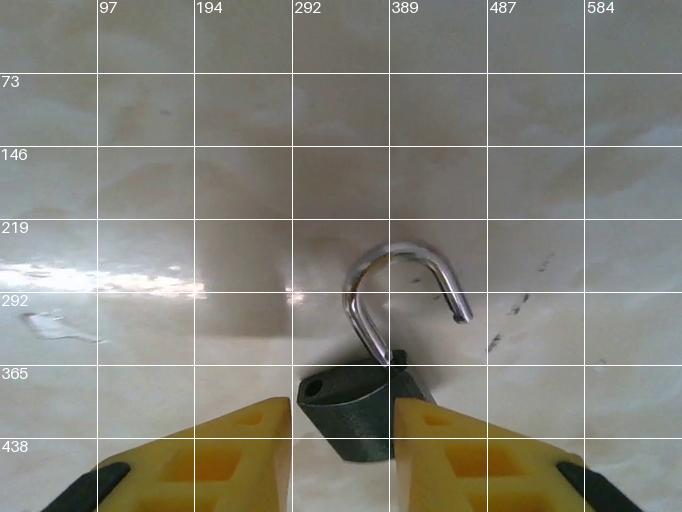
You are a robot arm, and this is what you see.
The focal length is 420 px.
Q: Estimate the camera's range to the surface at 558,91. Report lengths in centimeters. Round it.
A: 9
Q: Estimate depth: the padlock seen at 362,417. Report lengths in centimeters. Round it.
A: 11
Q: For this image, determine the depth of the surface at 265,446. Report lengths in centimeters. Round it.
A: 7
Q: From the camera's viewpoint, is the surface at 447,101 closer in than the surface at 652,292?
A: Yes
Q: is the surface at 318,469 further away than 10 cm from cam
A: Yes
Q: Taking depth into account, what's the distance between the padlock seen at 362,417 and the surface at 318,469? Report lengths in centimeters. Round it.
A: 4
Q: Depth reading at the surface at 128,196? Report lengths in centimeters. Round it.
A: 9
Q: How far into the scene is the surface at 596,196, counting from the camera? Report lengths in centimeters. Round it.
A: 10
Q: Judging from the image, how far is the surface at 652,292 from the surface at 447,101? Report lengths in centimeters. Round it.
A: 9
